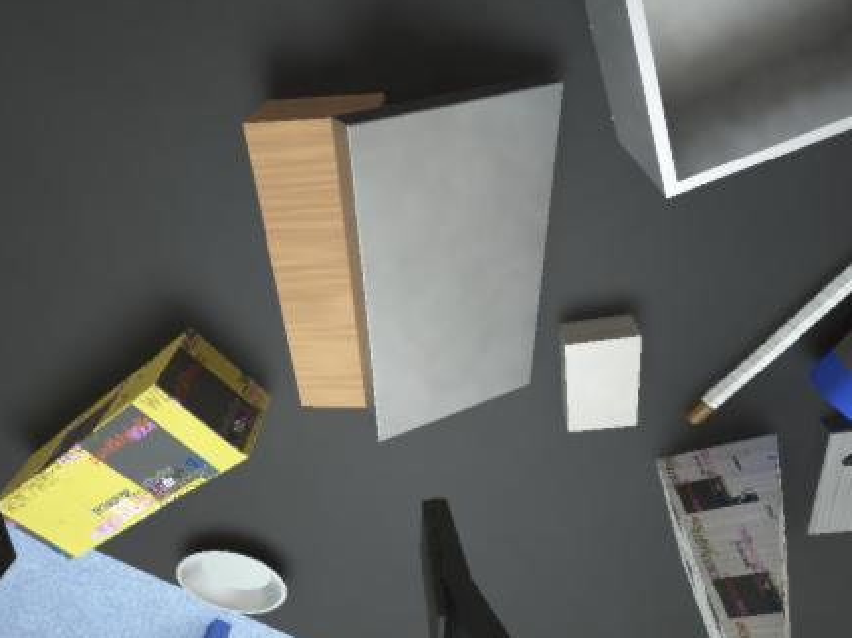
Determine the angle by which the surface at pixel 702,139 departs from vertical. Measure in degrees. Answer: Approximately 0°.
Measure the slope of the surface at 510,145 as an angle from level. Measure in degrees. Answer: Approximately 30°.
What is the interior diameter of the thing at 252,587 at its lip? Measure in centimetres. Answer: Approximately 7.9 cm.
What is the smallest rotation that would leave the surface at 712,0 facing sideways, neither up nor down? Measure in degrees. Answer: Approximately 90°.
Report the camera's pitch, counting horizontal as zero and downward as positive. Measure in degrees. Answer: Approximately 57°.
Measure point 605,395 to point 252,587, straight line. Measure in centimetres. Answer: Approximately 32.1 cm.
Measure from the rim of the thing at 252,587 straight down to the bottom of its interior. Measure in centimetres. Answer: Approximately 1.2 cm.
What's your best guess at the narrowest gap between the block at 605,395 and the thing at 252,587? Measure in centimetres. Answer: Approximately 24.2 cm.
